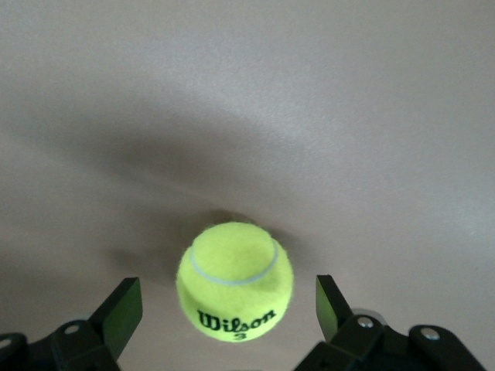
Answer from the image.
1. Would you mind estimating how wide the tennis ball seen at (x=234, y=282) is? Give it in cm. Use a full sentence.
The tennis ball seen at (x=234, y=282) is approximately 6.6 centimetres in width.
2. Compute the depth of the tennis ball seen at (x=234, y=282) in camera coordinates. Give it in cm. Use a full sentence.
The tennis ball seen at (x=234, y=282) appears at a camera distance of 15.4 centimetres.
